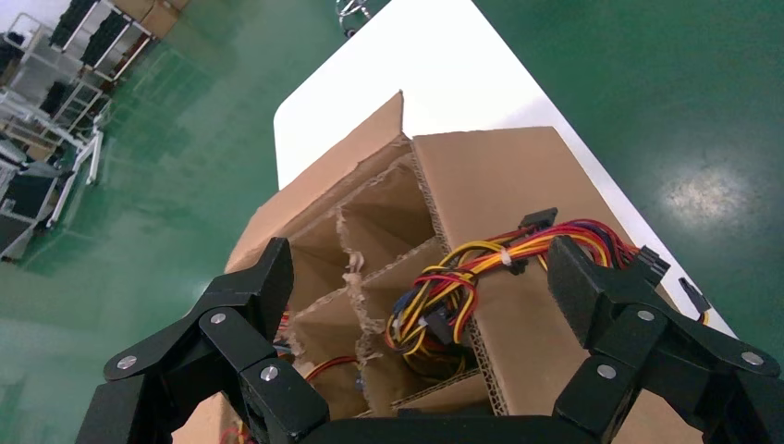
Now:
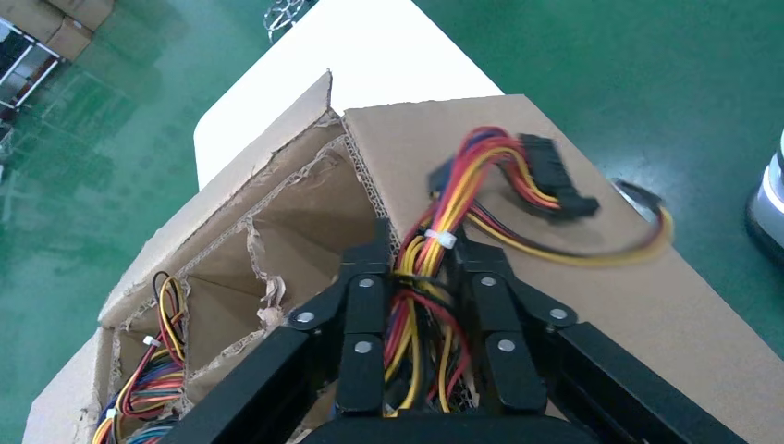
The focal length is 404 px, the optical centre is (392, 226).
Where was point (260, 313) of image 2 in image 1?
[345, 276]
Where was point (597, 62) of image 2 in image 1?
[666, 59]
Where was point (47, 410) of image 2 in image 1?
hidden
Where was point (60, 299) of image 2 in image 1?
[146, 253]
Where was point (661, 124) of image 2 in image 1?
[727, 127]
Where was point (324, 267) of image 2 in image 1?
[388, 248]
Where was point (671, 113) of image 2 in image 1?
[740, 116]
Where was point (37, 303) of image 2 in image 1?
[127, 256]
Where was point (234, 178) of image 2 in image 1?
[326, 176]
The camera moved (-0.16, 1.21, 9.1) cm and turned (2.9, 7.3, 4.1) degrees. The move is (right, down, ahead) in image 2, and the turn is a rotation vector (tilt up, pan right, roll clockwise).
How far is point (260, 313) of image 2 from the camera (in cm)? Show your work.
Match in image 1: (345, 276)
Lens distortion: small
With the camera's turn undone = (345, 276) rotated by (-2.9, -7.3, -4.1) degrees = (296, 304)
Shift in x = 296 - 260 = 36 px
Pixels from centre = 296 - 392 = -96 px
Depth = (focal length * move right - pixels from centre * move ahead) / shift = (404 * (-0.16) - (-96) * 9.1) / 36 = (-64.64 - (-873.6)) / 36 = 808.96 / 36 = 22.5 cm
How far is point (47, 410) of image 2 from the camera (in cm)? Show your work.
Match in image 1: hidden, so can't triangulate
Depth ~ 31.1 cm
